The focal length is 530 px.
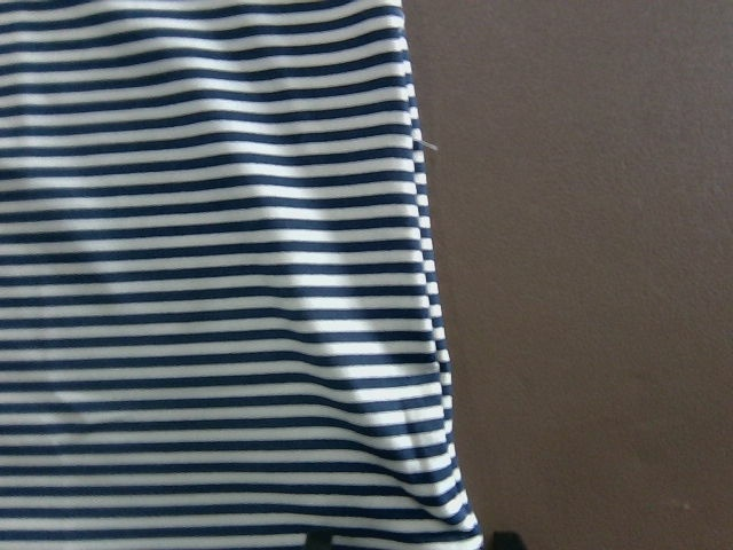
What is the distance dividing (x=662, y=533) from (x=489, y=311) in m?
0.079

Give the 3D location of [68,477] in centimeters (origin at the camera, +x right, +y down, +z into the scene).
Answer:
(-9.1, 6.2, 15.9)

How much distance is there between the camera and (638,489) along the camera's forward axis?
150mm

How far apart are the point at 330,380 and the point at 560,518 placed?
0.076 metres

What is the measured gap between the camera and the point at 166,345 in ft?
0.518

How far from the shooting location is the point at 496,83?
15.3 cm

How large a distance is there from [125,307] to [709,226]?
172 mm

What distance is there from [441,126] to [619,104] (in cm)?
5.1

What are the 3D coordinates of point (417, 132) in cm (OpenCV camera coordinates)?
(1.4, -4.1, 15.4)

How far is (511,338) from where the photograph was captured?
152mm

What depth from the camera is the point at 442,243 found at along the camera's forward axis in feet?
0.504

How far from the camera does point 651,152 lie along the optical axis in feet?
0.496

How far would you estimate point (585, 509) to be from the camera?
0.150 meters

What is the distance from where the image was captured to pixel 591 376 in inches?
5.95

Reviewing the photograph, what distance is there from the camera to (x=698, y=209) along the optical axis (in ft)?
0.493

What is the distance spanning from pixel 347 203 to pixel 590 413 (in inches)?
3.63

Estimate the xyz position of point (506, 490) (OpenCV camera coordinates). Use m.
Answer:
(0.040, 0.062, 0.151)

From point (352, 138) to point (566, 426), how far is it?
10.4cm
